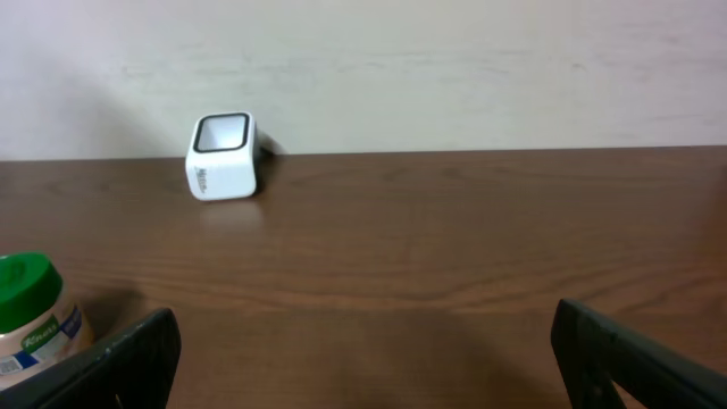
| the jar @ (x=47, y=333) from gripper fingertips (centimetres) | 28.5 |
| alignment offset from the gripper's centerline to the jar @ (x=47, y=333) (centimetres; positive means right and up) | [-22.5, -12.2] |
